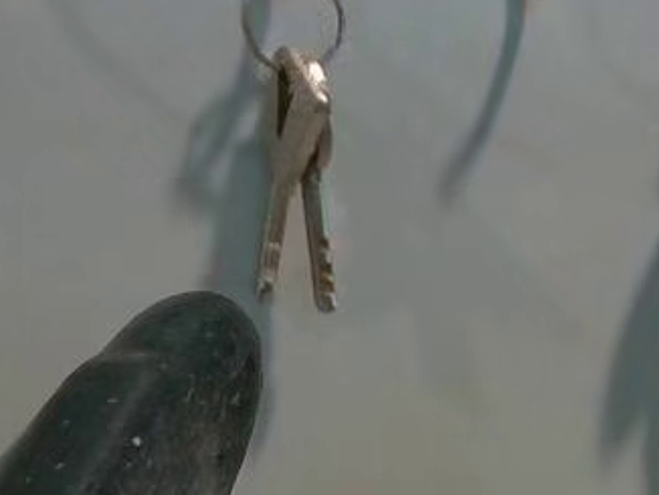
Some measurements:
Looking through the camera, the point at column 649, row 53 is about 20 cm away.
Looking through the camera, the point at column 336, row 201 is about 20 cm away.
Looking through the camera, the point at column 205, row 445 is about 9 cm away.
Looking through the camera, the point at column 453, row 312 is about 21 cm away.
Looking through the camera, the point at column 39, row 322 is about 19 cm away.
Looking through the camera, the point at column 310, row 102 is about 18 cm away.
